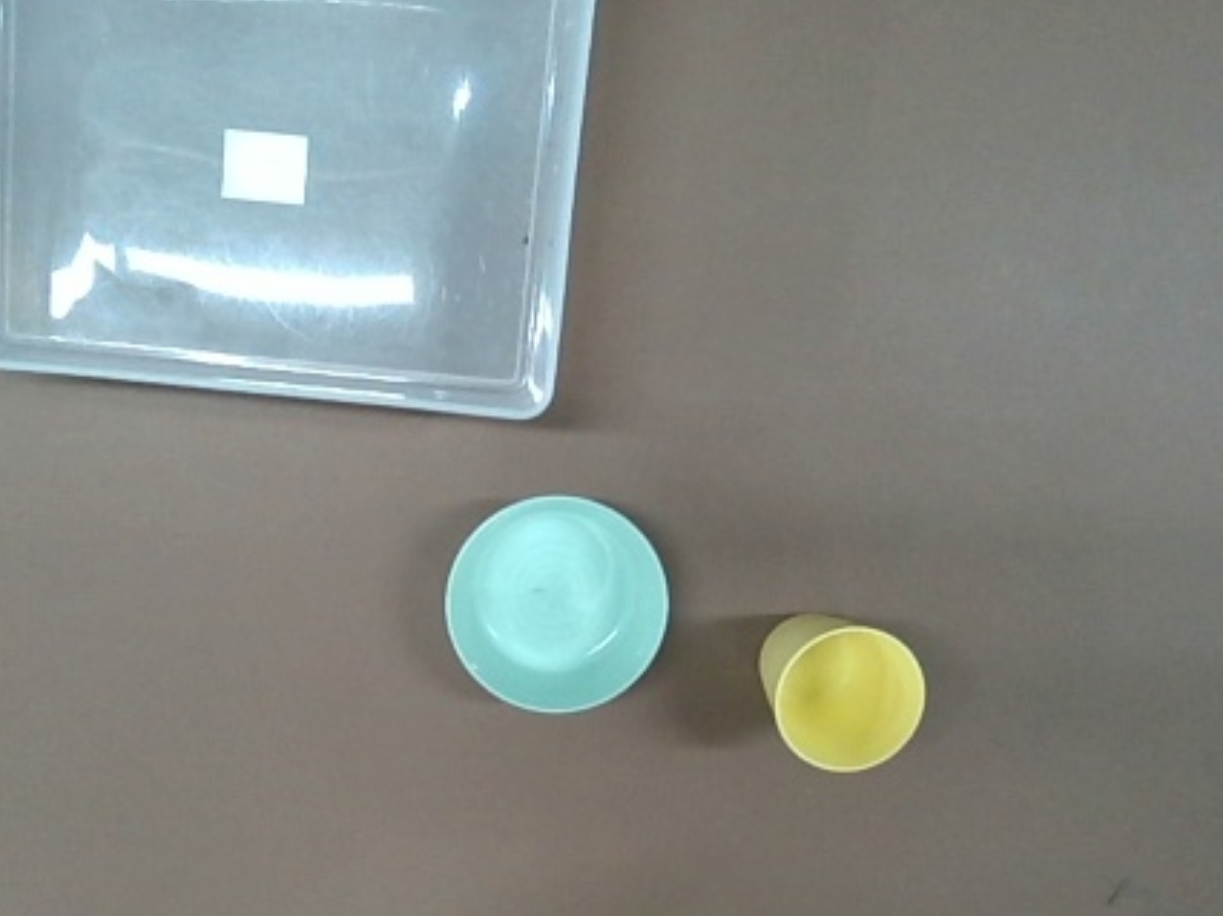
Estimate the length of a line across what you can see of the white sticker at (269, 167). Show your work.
True span: about 4.4 cm
Edges: (225, 164), (305, 170)
Span in the image = sqrt((305 - 225)^2 + (170 - 164)^2) = 80 px
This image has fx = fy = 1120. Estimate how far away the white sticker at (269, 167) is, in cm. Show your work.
Distance = focal length * true span / span in the image = 1120 * 4.4 / 80 = 61.6 cm
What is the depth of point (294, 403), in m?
0.623
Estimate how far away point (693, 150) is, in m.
0.594
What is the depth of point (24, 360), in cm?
56.5
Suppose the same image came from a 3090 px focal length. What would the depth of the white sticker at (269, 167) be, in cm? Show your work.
Distance = focal length * true span / span in the image = 3090 * 4.4 / 80 = 170.0 cm
